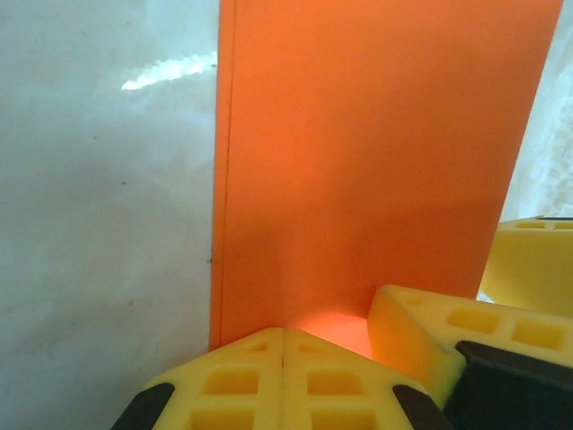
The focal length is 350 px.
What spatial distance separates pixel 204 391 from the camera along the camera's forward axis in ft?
0.212

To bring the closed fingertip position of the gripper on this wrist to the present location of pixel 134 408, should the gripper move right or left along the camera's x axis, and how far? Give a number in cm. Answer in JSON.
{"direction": "left", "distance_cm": 2.4}

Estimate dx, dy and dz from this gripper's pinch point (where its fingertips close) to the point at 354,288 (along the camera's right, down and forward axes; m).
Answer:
(0.020, -0.015, 0.006)

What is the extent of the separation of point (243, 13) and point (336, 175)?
3.9 centimetres

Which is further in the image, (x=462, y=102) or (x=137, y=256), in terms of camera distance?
(x=462, y=102)

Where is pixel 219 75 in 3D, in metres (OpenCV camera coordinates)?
(-0.011, -0.025, 0.062)

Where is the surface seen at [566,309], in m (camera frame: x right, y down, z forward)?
(0.097, 0.031, 0.118)

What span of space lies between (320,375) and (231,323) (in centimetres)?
2.3

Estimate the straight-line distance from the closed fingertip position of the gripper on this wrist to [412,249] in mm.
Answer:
47

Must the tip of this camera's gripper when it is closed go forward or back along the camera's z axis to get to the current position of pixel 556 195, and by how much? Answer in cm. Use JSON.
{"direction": "forward", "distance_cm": 12.3}

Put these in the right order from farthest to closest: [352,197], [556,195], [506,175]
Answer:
[556,195]
[506,175]
[352,197]

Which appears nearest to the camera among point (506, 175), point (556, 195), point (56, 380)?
point (56, 380)

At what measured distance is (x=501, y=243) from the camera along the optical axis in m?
0.130

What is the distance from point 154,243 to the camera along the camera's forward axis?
6.4cm

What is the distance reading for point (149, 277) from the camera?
65 mm

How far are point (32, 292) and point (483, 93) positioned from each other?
0.114m

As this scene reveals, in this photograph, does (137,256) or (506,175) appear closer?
(137,256)

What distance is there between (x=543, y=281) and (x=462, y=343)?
0.081 meters

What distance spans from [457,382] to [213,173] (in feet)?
0.190

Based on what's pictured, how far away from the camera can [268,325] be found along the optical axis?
0.087 meters

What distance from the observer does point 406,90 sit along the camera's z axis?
0.086 meters

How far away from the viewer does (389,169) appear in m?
0.091

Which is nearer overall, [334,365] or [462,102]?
[334,365]

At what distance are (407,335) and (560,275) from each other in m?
0.076

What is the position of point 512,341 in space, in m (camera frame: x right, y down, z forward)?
(0.043, 0.023, 0.064)

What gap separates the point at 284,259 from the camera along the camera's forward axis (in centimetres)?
8.3

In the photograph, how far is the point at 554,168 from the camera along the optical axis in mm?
197
